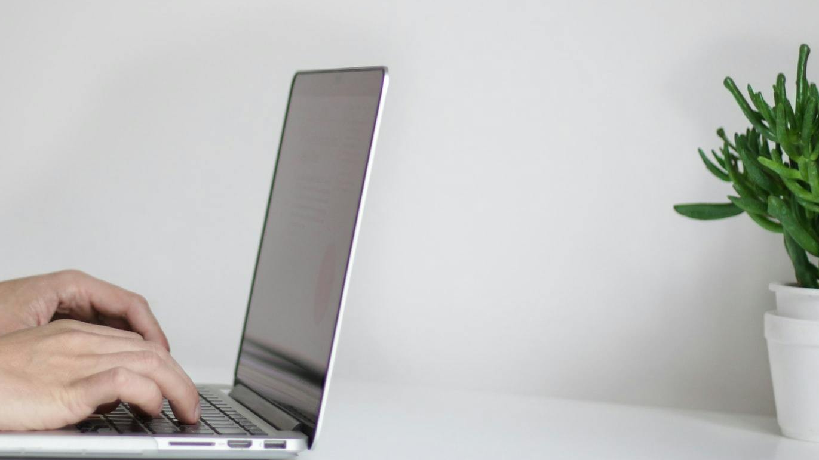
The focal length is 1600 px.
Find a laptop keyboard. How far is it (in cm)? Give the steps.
Pixel: (167, 422)
Opposite edges: (76, 425), (266, 432)
Apparent size = √((266 - 76)² + (432 - 425)²) = 190 px
Real size ≈ 10.4 cm
Distance from the camera = focal length · real size / apparent size = 1600 · 10.4 / 190 = 87.6 cm
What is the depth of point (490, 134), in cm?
111.6
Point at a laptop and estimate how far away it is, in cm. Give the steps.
Pixel: (274, 304)
Opposite edges: (133, 456), (387, 77)
Apparent size = √((387 - 133)² + (456 - 77)²) = 456 px
Real size ≈ 26.1 cm
Distance from the camera = focal length · real size / apparent size = 1600 · 26.1 / 456 = 91.6 cm
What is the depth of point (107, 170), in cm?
124.0
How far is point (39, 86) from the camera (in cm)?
125.7
